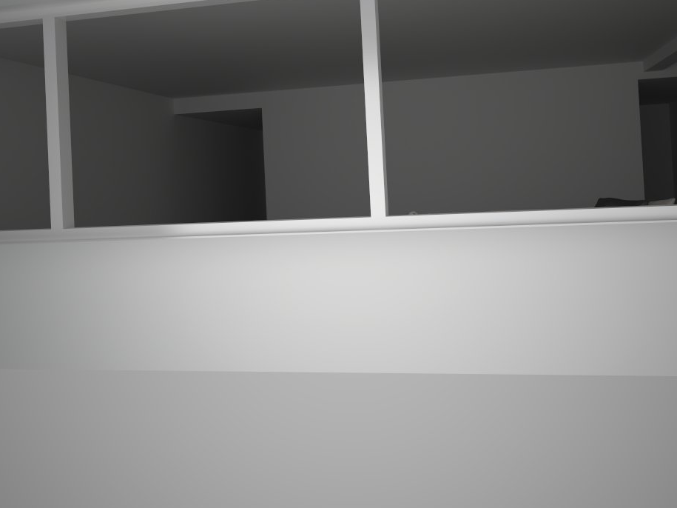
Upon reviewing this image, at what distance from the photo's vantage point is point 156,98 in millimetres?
9232

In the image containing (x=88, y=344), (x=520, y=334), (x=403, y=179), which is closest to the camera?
(x=520, y=334)

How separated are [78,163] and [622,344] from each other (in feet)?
20.2

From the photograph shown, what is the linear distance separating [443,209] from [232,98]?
3519mm

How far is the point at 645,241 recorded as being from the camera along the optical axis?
3521mm

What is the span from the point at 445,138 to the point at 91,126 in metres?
4.60

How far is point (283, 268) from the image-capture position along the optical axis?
3.99 m

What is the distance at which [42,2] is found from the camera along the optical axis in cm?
369

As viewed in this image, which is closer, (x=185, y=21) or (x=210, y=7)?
(x=210, y=7)

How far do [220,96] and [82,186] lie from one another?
2.79m

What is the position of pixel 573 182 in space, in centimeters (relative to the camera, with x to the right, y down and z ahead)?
(314, -95, 862)

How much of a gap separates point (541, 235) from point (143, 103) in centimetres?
679

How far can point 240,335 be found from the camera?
410cm

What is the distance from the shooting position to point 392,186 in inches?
361

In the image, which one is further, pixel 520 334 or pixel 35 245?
pixel 35 245

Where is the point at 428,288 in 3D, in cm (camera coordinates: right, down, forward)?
(52, 20, 381)

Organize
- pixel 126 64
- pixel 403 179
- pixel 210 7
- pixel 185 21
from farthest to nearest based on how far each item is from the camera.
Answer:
pixel 403 179 > pixel 126 64 > pixel 185 21 > pixel 210 7

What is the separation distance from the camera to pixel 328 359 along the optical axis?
3999mm

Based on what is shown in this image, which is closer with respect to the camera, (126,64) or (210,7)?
(210,7)

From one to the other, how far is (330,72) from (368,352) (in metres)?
4.94

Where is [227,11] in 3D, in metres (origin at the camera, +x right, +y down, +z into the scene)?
(-0.87, -1.88, 4.91)

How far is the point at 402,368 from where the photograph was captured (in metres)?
3.91

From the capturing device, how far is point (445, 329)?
382cm
